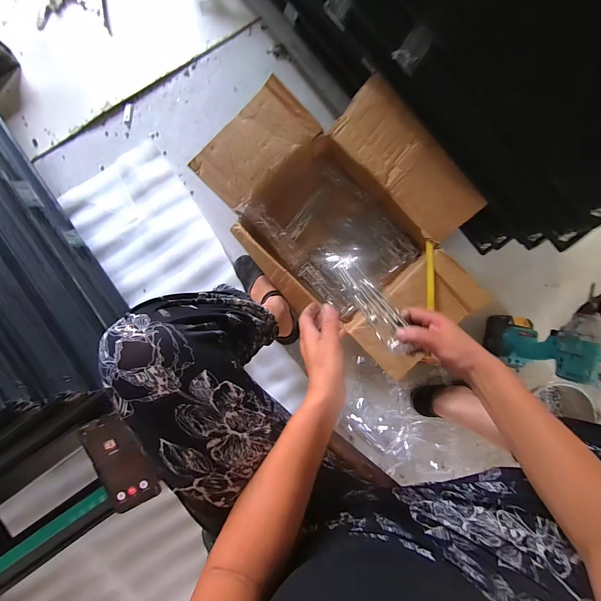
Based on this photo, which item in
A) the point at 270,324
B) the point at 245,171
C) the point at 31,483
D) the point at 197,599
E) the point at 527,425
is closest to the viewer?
the point at 197,599

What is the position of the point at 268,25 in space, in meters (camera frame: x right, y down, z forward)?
(-0.086, -0.729, 0.784)

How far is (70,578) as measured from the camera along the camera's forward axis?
0.80m

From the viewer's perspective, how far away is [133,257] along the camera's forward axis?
0.79m

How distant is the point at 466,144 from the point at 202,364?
526mm

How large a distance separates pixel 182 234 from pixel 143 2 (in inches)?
25.81

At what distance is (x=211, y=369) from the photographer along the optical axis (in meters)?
0.34

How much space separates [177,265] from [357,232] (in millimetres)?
487

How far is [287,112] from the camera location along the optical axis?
0.64m

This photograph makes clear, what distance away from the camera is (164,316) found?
0.33m

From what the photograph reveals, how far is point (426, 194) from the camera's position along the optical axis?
635 millimetres

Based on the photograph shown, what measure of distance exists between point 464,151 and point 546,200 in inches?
5.96

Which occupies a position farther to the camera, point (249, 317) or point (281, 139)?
point (281, 139)

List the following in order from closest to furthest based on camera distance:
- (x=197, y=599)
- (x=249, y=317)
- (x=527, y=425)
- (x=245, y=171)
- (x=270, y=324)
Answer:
(x=197, y=599) < (x=527, y=425) < (x=249, y=317) < (x=270, y=324) < (x=245, y=171)

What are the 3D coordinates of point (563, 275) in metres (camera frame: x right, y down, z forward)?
(0.679, -0.065, 0.777)

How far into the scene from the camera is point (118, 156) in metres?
0.80

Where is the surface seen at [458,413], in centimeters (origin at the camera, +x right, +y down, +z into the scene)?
(34.7, 24.8, 66.8)

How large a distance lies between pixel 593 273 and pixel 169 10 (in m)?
1.35

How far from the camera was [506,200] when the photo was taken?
517 millimetres

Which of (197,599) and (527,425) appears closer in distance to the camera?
(197,599)

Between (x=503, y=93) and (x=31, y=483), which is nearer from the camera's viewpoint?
(x=503, y=93)

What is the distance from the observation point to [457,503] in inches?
17.28

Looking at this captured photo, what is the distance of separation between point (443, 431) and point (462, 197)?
53.2 centimetres
